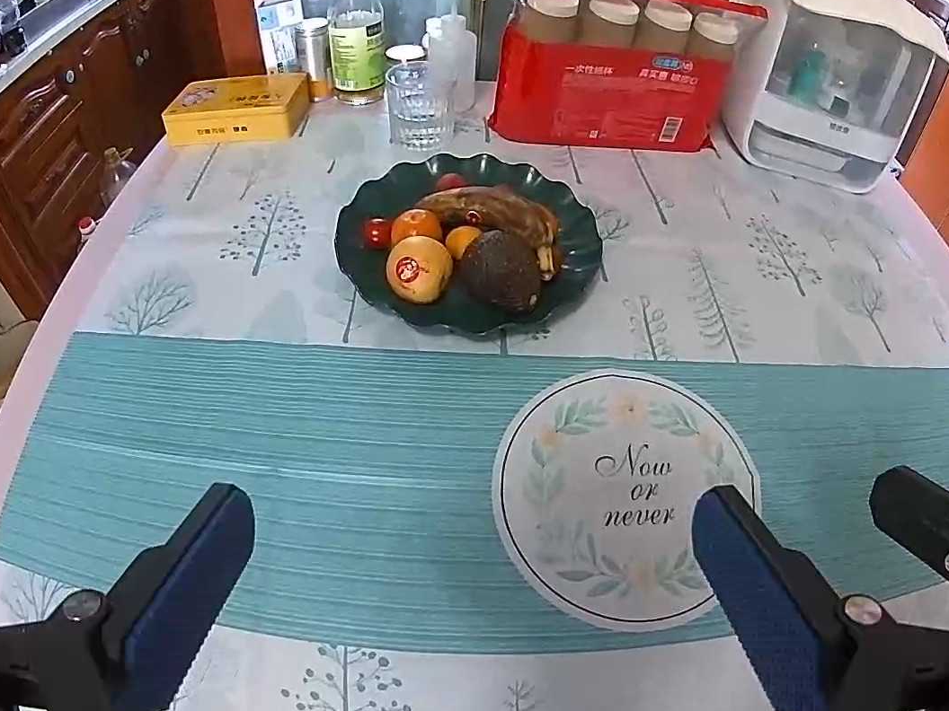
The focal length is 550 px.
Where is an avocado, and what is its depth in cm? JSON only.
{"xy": [502, 270], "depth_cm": 42.5}
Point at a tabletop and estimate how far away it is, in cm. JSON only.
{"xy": [327, 475], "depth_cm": 36.7}
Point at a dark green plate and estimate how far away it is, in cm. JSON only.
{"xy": [583, 268], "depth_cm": 47.6}
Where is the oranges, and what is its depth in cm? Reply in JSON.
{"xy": [415, 227], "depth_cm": 47.5}
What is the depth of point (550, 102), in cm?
58.6
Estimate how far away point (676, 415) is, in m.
0.411
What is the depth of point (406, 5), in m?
0.695
